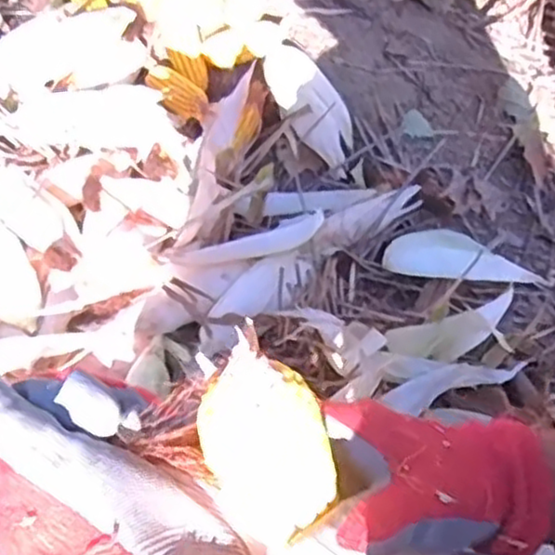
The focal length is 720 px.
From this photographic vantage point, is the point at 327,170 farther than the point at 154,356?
Yes

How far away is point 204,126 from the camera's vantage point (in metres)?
0.910

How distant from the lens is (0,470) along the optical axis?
238 mm

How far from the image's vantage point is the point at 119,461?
9.51 inches

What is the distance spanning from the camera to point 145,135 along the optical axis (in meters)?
0.915

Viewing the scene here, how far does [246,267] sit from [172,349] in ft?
0.415

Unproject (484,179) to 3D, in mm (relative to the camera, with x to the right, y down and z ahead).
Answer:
(278, -131, 954)

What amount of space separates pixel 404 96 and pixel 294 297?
0.437m

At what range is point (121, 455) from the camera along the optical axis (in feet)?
0.803

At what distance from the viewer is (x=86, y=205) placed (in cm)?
87.3

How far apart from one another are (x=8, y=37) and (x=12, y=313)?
435mm

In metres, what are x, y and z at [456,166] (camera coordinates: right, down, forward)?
(0.241, -0.149, 0.958)

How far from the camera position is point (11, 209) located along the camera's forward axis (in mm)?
862

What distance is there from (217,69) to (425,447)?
823 millimetres

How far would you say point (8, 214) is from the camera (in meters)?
0.861

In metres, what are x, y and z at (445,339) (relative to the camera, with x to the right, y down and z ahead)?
(0.180, 0.066, 0.770)

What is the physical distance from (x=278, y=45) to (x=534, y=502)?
0.824 meters

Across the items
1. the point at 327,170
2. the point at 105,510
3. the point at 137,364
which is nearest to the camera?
the point at 105,510

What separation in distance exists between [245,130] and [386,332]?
32.5cm

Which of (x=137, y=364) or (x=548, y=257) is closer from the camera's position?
(x=137, y=364)

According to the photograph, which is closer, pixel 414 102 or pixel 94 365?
pixel 94 365

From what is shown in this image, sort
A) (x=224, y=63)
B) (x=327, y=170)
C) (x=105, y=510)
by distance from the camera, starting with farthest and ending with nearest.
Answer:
(x=224, y=63) → (x=327, y=170) → (x=105, y=510)

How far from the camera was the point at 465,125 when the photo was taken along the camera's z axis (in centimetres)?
100.9
